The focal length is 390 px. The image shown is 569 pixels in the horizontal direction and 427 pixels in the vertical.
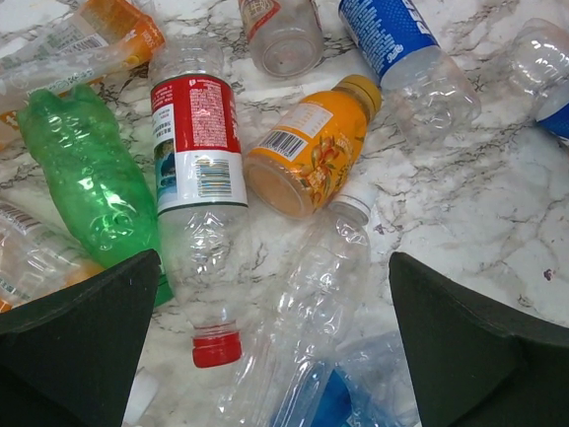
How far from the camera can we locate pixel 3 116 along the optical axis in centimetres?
26.4

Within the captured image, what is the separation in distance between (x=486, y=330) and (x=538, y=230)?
1.027ft

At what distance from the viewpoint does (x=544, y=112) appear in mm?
331

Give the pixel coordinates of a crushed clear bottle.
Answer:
[313,306]

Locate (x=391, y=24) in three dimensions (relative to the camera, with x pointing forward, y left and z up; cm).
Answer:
(29.0, -8.1, 14.4)

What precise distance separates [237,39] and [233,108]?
3.83 inches

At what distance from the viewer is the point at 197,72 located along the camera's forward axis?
26.3 cm

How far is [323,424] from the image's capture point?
0.262 meters

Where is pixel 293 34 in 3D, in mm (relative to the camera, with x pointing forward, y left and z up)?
(280, -6, 131)

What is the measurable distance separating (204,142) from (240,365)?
163 millimetres

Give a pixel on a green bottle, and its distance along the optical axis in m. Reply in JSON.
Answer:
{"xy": [91, 177], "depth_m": 0.249}

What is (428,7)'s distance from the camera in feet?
1.191

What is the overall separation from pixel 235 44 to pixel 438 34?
0.191 meters

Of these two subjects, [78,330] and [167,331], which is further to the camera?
[167,331]

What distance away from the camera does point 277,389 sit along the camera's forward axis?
0.936 feet

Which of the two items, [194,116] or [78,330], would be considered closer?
[78,330]

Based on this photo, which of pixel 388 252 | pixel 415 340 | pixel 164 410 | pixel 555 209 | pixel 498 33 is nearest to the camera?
pixel 415 340

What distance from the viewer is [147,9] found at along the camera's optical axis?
289 mm

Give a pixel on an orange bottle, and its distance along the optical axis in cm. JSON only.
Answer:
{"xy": [308, 158], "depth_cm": 25.2}

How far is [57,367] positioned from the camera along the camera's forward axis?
85mm
